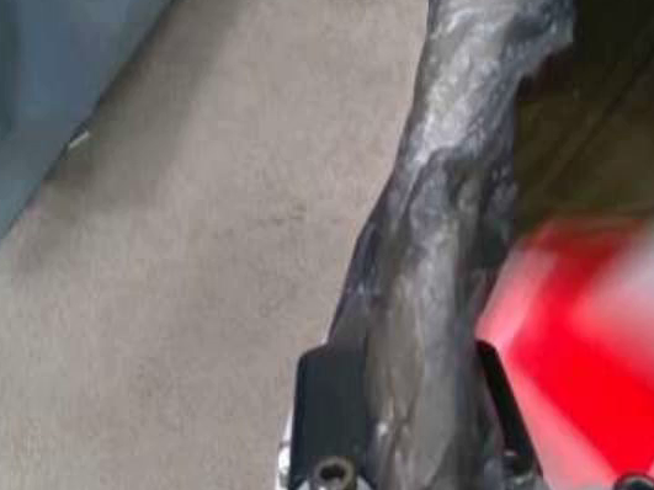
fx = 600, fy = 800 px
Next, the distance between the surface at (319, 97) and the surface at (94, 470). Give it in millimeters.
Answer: 345 mm.
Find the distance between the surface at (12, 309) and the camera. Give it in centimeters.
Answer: 45.9 cm.
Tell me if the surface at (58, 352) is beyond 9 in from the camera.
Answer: Yes.
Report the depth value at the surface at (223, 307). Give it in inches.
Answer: 19.1 in.
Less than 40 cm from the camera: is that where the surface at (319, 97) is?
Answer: No.
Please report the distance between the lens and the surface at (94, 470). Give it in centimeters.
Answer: 40.6 cm.
